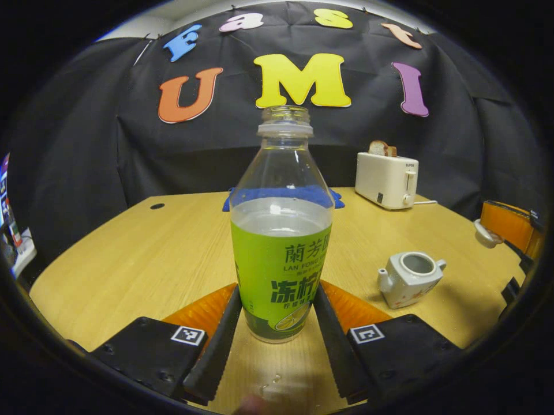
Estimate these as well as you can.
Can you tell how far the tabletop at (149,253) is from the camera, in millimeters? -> 259
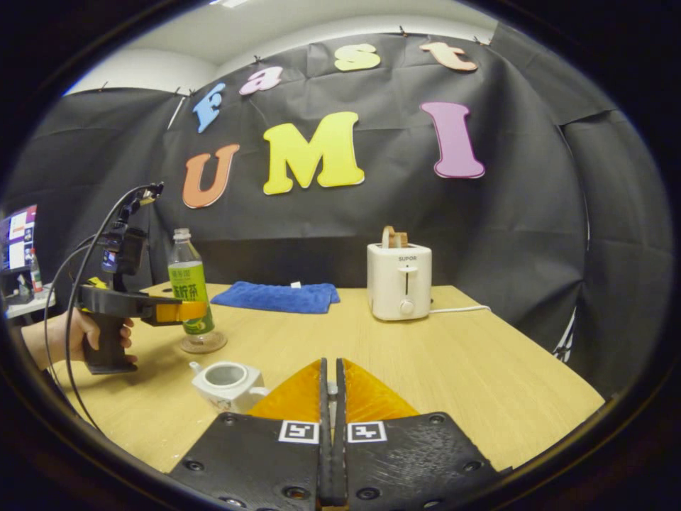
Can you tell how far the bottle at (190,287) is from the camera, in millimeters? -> 286
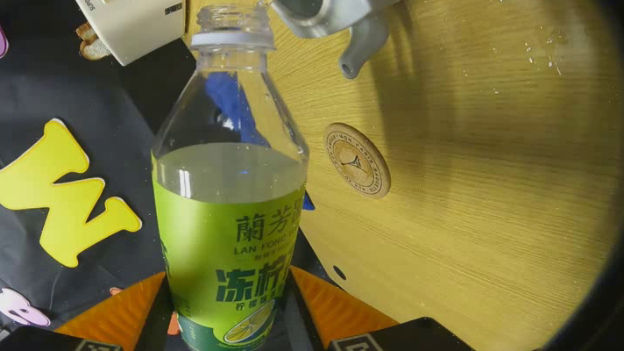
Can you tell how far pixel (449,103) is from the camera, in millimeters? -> 175
